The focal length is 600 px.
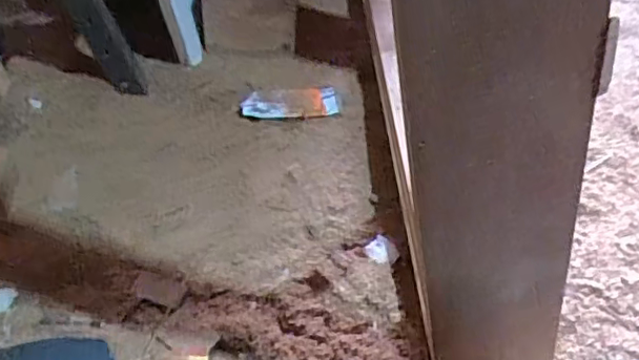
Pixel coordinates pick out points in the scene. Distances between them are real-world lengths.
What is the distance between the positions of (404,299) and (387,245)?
0.259 feet

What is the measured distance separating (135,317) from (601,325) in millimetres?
498

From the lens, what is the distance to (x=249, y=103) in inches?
35.43

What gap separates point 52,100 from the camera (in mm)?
826

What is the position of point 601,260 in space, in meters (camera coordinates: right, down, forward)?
(0.336, 0.096, 0.715)

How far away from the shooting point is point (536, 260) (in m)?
0.428

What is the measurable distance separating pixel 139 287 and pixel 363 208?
0.953ft

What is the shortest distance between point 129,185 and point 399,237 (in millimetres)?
338

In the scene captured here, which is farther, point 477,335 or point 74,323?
point 74,323

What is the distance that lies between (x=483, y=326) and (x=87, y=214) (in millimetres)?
465

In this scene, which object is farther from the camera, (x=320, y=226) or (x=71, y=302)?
(x=320, y=226)

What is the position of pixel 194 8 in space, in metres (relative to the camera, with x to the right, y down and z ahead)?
(-0.192, -0.265, 0.932)

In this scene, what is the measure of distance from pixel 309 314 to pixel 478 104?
383 mm

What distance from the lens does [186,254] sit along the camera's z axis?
0.691 m

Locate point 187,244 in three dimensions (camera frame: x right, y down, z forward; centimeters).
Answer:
(-15.3, 7.4, 70.0)

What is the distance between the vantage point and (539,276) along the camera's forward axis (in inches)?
17.29

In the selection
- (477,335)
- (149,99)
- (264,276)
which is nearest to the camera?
(477,335)

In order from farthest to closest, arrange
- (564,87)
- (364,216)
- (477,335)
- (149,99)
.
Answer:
(149,99), (364,216), (477,335), (564,87)

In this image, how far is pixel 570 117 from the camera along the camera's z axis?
34.0cm

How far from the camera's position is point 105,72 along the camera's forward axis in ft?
2.916

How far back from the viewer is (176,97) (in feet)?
2.955

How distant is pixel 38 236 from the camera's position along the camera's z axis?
2.204 ft

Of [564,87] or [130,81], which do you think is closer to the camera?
[564,87]
